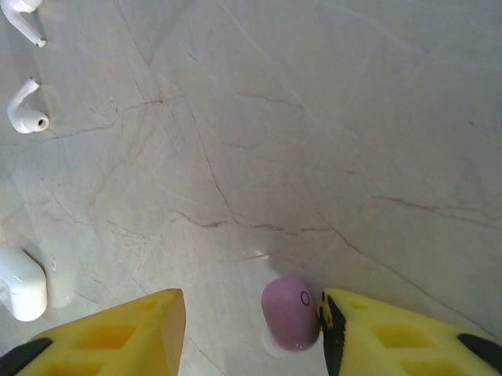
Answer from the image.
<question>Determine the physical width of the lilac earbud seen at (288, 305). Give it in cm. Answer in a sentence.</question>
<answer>The lilac earbud seen at (288, 305) has a width of 1.6 centimeters.</answer>
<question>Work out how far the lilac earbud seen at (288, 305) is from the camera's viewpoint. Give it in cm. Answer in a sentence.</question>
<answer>The range from the camera to the lilac earbud seen at (288, 305) is 8.9 centimeters.</answer>
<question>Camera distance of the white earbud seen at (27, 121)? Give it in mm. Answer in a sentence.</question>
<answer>Relative to the camera, the white earbud seen at (27, 121) sits at a depth of 177 millimeters.</answer>
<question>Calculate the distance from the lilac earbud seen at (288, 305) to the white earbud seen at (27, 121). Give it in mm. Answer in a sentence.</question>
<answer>distance from the lilac earbud seen at (288, 305) to the white earbud seen at (27, 121) is roughly 180 millimeters</answer>
